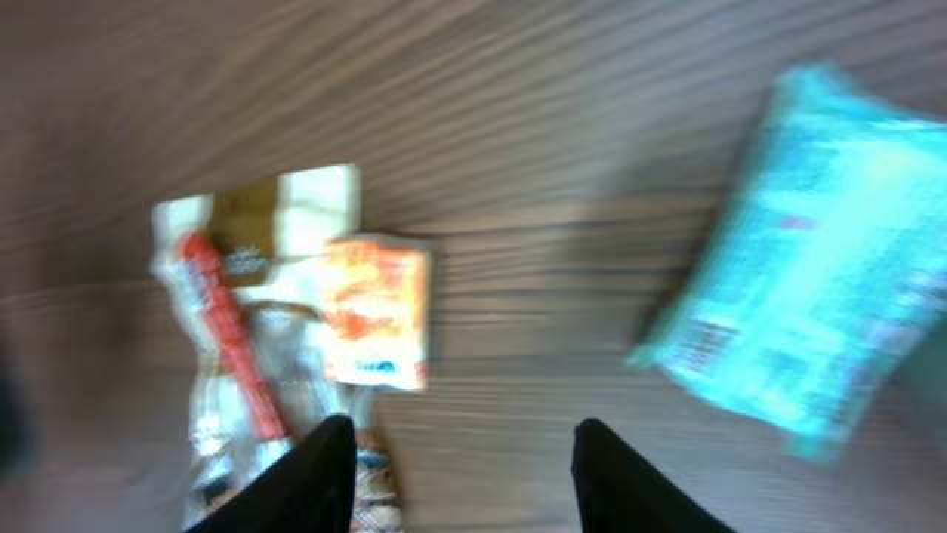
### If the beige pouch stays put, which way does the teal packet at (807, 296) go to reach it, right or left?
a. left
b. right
a. left

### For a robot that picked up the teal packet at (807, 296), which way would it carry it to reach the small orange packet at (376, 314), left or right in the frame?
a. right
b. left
b. left

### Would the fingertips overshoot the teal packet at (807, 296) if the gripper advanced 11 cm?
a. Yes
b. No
a. Yes

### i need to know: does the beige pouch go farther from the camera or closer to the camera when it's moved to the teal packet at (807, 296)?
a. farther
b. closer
b. closer

